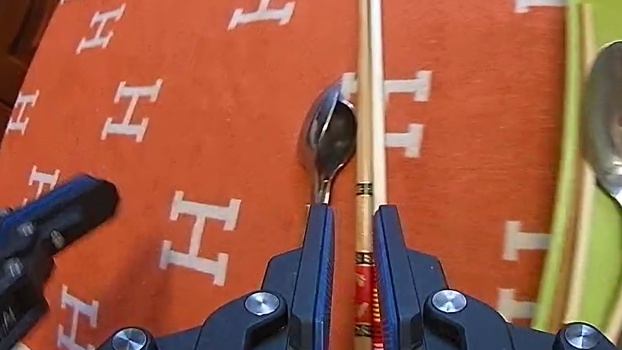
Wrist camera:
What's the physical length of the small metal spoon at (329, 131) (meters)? ~0.046 metres
